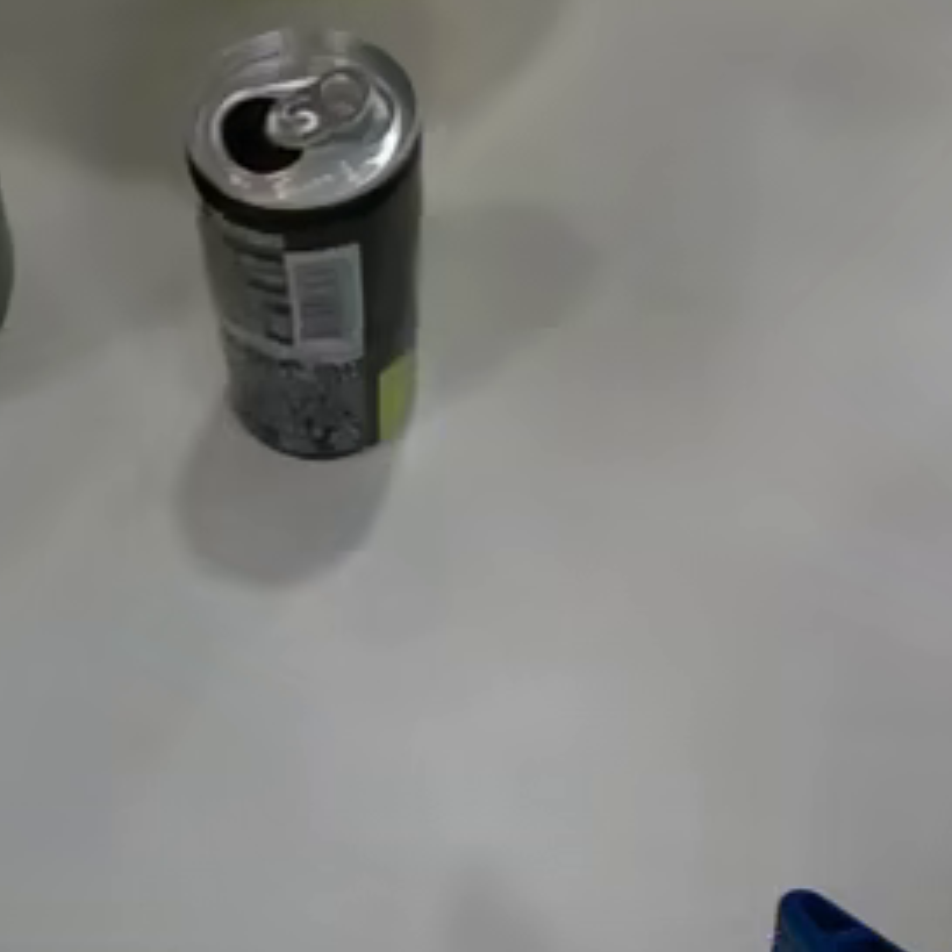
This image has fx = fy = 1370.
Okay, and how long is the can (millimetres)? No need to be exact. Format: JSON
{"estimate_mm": 109}
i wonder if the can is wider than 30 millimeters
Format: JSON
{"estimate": true}
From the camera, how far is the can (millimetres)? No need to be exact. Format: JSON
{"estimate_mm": 291}
